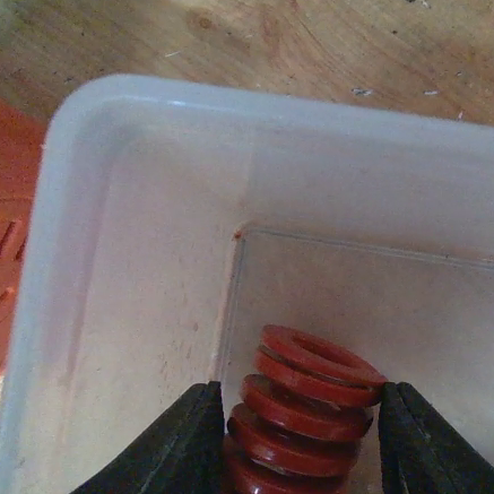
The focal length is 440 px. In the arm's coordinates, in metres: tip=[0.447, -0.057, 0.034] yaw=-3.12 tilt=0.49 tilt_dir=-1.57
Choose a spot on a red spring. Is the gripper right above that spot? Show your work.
Red spring: pixel (299, 425)
Where the gripper would land: (301, 405)
Gap right in the picture ≈ 0.000 m
Gap up in the picture ≈ 0.001 m
Picture right, in the arm's axes = (cos(yaw), sin(yaw)) = (cos(-3.12), sin(-3.12)) = (-1.000, -0.022)
Picture up, in the arm's axes = (-sin(yaw), cos(yaw)) = (0.022, -1.000)
Move = gap right * picture right + gap up * picture up = 0.000 * (-1.000, -0.022) + 0.001 * (0.022, -1.000) = (0.000, -0.001) m
New position = tip + move = (0.447, -0.057) + (0.000, -0.001) = (0.447, -0.058) m
Length of the move = sqrt(0.000^2 + (-0.001)^2) = 0.001 m
Lined up (within 0.02 m)? 0.001 < 0.02, so yes
